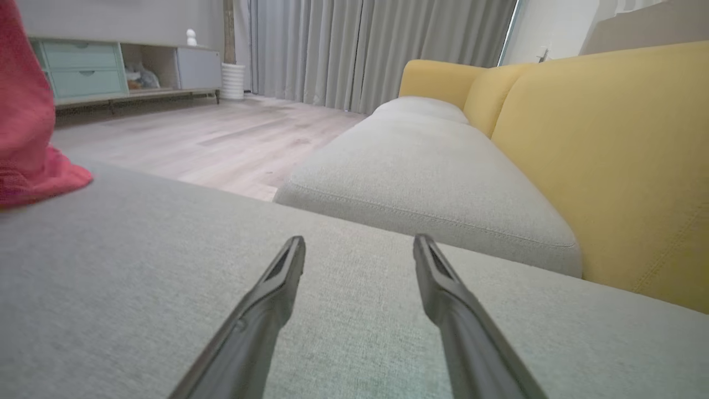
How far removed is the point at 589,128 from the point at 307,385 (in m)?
0.73

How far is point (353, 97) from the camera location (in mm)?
3360

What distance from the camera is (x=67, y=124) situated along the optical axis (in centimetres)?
161.5

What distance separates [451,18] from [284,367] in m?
3.59

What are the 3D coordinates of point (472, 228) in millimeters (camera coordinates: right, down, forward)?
(191, 11, 447)

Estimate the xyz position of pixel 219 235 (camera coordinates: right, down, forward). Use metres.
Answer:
(-0.122, 0.013, 0.244)

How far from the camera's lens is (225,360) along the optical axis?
0.06 meters

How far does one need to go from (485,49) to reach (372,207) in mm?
3267

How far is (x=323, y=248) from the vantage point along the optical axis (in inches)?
9.92

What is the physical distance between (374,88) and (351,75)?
1.040 ft

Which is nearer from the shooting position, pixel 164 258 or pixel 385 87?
pixel 164 258

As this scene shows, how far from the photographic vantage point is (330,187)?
0.48 meters

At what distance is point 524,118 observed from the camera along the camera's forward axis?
94.5 centimetres

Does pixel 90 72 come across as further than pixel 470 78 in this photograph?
No

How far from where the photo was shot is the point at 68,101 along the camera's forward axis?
4.942ft

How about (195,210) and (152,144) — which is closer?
(195,210)

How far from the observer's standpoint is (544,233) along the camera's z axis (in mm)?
455
